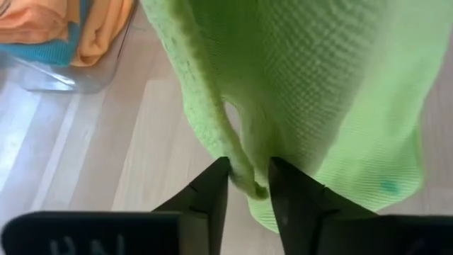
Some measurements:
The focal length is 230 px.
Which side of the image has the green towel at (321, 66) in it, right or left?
right

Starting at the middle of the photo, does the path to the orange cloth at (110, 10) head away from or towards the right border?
away from

